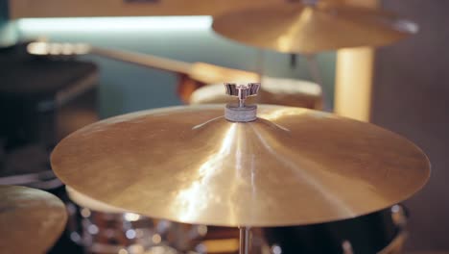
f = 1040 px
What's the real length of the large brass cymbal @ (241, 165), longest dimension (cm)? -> 44.8
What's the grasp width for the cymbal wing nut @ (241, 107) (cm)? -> 3.6
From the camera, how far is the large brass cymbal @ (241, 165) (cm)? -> 122.5
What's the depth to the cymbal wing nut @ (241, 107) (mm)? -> 1282
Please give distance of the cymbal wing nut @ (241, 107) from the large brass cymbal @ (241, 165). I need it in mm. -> 91
